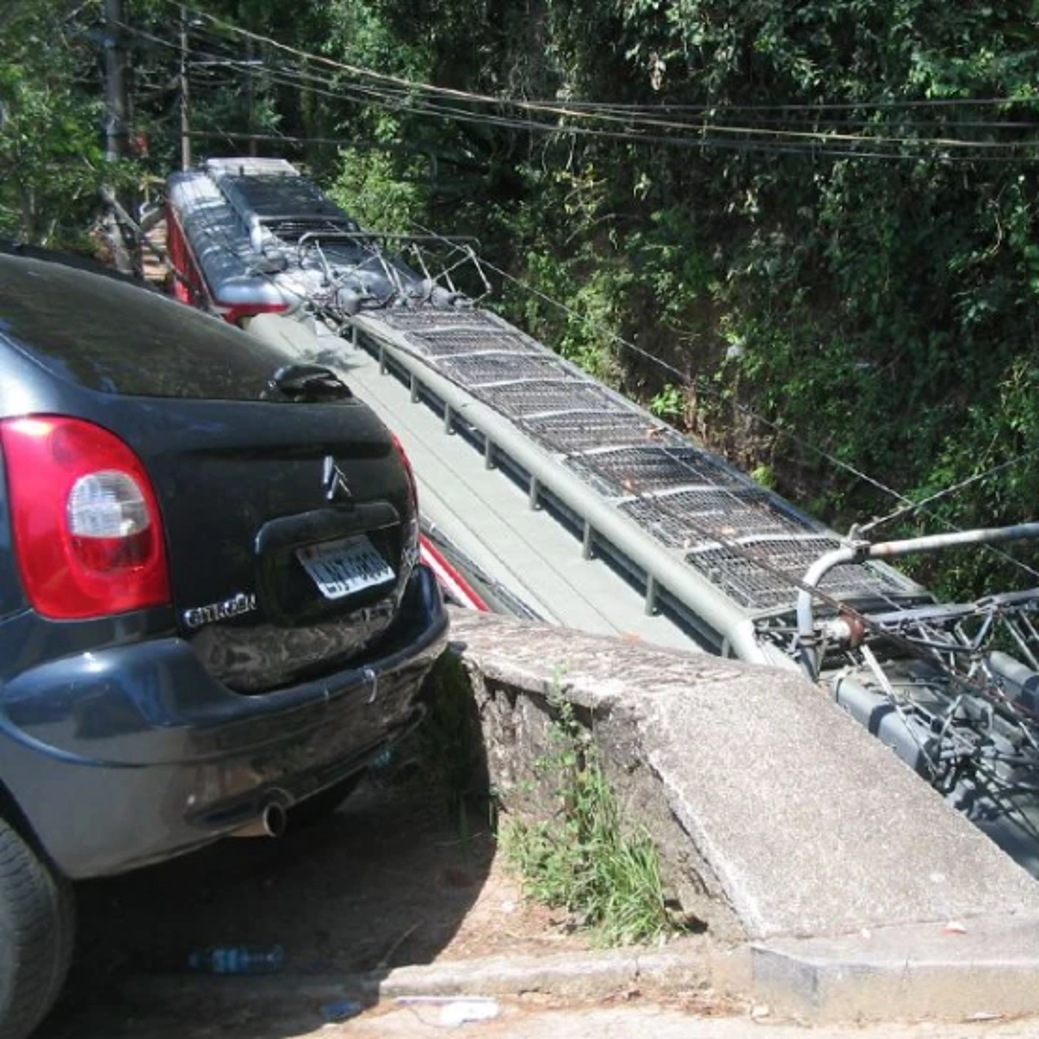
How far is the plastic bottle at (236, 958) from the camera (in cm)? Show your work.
Endpoints: (188, 960), (284, 960)
True size ≈ 25.9 cm
Size in the image = 284 - 188 = 96 px
Focal length ≈ 1330 px
Distance = focal length * true size / size in the image = 1330 * 25.9 / 96 = 358.8 cm
